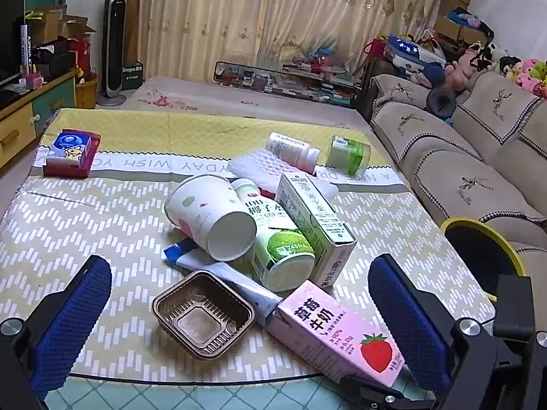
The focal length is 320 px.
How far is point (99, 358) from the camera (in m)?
0.216
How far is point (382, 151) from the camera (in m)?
1.954
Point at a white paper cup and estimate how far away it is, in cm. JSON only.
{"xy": [202, 206], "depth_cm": 30.5}
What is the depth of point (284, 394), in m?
0.216
